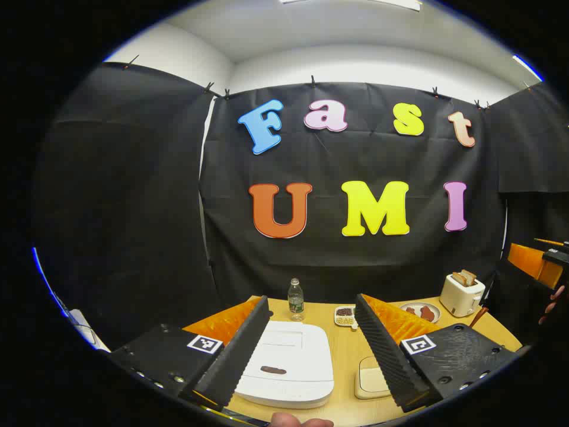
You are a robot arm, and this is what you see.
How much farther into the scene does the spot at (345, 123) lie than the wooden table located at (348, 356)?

approximately 44.0 centimetres

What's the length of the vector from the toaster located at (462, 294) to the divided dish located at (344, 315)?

approximately 47.9 centimetres

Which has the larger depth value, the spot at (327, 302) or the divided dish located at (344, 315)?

the spot at (327, 302)

